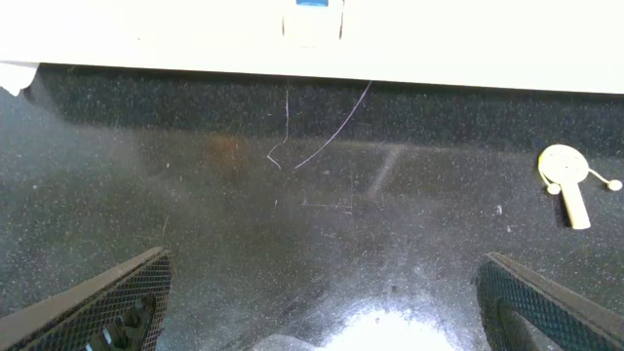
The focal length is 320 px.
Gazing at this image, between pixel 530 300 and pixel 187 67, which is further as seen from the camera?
pixel 187 67

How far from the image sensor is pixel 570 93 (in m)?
0.416

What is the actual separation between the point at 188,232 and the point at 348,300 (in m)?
0.192

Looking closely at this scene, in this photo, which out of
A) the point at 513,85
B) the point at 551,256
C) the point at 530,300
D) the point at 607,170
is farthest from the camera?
the point at 607,170

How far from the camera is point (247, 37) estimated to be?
34.1 centimetres

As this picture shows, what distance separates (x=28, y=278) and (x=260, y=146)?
0.962ft

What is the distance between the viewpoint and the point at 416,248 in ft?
1.138

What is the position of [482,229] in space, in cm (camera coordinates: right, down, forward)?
(19.9, 6.0, 35.3)

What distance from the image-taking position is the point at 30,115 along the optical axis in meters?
0.416

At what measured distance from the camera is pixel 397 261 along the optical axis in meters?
0.342

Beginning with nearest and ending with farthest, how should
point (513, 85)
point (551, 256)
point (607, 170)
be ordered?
point (513, 85) < point (551, 256) < point (607, 170)

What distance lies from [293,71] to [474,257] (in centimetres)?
27.9

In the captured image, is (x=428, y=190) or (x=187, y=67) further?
(x=428, y=190)

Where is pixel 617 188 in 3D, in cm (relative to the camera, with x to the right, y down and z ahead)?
(36.4, 1.5, 36.6)

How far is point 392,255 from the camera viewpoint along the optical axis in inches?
13.58

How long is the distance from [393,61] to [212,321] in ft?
1.075

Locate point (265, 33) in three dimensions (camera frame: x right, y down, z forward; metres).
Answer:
(-0.043, -0.155, 0.343)

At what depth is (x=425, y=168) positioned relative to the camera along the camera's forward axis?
381 millimetres

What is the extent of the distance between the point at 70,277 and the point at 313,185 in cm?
28.6

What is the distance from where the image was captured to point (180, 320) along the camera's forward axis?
1.067ft

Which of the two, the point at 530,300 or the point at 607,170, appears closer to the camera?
the point at 530,300

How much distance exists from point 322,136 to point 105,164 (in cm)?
27.2

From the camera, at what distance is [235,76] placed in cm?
43.2
